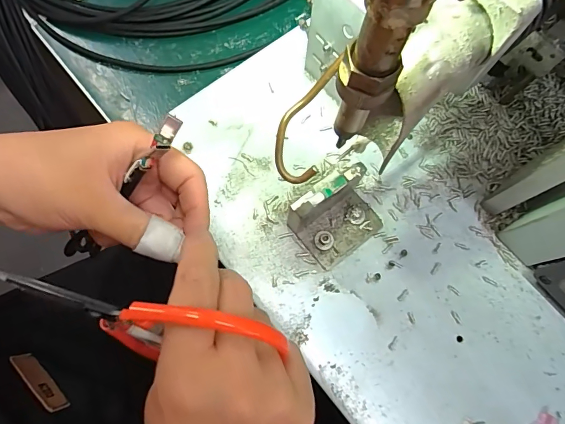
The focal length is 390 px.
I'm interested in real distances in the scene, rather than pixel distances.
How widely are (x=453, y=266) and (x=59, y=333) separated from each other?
0.346 m

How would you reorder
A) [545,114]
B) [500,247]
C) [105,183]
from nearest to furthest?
[105,183], [500,247], [545,114]

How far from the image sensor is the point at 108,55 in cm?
30.4

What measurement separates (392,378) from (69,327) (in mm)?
300

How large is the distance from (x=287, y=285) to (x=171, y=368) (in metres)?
0.109

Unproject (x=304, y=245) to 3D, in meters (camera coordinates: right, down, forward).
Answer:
(0.014, 0.021, 0.253)

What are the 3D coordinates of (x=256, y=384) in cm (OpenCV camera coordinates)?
(-1.0, 6.6, 15.0)

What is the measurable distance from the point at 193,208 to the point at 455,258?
0.557ft

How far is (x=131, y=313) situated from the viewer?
148 millimetres

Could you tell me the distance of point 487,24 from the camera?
0.499 ft

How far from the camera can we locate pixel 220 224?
255 mm

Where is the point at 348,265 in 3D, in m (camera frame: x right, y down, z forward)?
(0.042, 0.034, 0.251)

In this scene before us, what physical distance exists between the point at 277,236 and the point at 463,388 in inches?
5.65

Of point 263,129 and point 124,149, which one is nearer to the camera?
point 124,149

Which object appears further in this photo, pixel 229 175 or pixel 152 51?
pixel 152 51

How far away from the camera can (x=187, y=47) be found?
310 millimetres

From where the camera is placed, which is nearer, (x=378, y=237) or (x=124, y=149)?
(x=124, y=149)

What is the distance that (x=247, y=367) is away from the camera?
0.153 metres

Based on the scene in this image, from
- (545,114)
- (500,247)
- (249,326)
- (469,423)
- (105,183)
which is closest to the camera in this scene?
(249,326)

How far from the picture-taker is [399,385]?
0.763 ft

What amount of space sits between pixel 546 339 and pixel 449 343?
6.1 cm

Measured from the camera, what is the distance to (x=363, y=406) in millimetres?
228

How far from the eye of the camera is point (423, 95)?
157 mm
